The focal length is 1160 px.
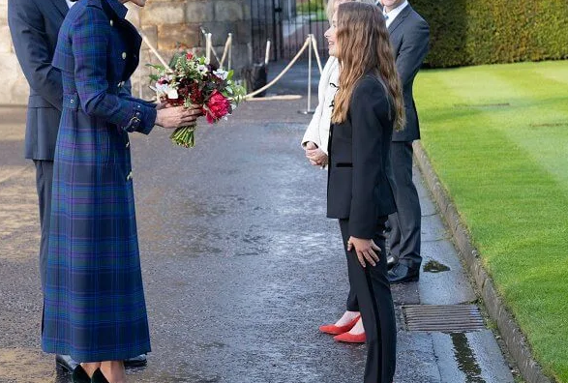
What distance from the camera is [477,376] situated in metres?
5.64

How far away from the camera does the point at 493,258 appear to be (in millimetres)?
7328

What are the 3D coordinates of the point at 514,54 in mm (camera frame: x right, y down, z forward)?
(4973, -2958, 25038)

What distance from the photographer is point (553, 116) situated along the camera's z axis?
14.8m

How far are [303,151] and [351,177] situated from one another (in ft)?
27.6

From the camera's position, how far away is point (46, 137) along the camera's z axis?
570cm

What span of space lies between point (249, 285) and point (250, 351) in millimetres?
1434

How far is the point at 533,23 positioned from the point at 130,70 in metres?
20.9

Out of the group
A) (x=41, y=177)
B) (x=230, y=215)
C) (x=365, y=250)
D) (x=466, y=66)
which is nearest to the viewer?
(x=365, y=250)

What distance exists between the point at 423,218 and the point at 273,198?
1.65m

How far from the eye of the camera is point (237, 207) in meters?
10.3

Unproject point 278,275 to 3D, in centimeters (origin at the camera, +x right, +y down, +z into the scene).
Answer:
(-4, 56, 774)

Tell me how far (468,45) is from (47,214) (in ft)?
65.7

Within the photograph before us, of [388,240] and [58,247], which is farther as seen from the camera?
[388,240]

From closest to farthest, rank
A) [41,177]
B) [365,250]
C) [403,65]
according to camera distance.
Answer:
[365,250], [41,177], [403,65]

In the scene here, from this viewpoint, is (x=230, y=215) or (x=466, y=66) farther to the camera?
(x=466, y=66)

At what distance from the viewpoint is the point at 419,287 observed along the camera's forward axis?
24.1 ft

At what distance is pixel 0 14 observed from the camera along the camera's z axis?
1984 cm

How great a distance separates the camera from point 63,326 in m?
5.06

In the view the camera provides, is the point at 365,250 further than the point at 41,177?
No

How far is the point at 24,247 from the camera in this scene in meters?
8.79

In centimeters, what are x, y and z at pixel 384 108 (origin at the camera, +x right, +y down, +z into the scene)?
(42, -35, 486)

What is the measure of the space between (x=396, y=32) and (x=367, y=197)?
279 centimetres
